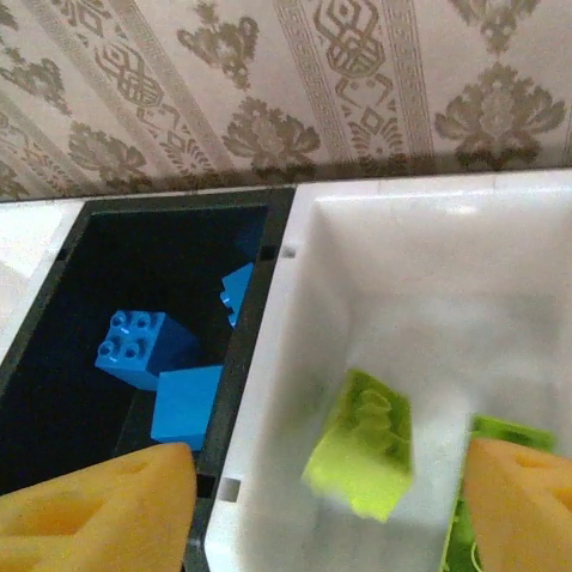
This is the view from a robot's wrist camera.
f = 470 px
Operator: what is distance of the lime green brick located at (363, 444) to the camera
(a) 9 centimetres
(b) 5 centimetres
(c) 16 centimetres
(d) 27 centimetres
Robot: (c) 16 centimetres
Operator: what is distance of the black bin located at (119, 275) to the camera
(a) 25 centimetres
(b) 12 centimetres
Robot: (a) 25 centimetres
Operator: For the next grasp on the black bin located at (119, 275), shift left or shift right?
(a) left
(b) right
Robot: (a) left
